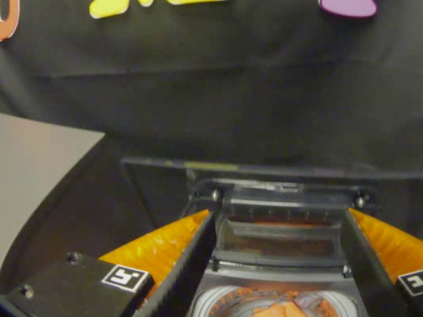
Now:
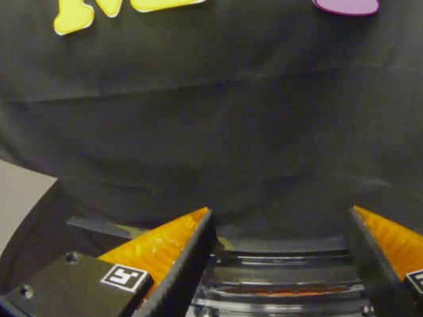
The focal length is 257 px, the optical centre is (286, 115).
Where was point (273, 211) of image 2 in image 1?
hidden
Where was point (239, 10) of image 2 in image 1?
[256, 8]
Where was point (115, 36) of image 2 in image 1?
[145, 22]
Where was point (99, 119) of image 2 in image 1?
[121, 94]
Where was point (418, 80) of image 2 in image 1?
[407, 76]
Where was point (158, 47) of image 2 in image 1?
[184, 34]
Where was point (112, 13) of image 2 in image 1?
[146, 3]
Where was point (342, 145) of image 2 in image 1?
[336, 130]
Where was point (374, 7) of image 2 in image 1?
[372, 11]
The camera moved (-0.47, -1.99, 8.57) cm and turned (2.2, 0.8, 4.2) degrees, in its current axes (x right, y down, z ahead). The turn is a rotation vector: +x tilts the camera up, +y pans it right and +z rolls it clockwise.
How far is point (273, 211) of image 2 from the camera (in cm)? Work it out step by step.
Match in image 1: hidden, so can't triangulate
Depth: about 74.9 cm
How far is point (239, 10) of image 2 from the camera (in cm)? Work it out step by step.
Match in image 1: (256, 8)
Lens distortion: too large to triangulate
Depth: about 41.8 cm
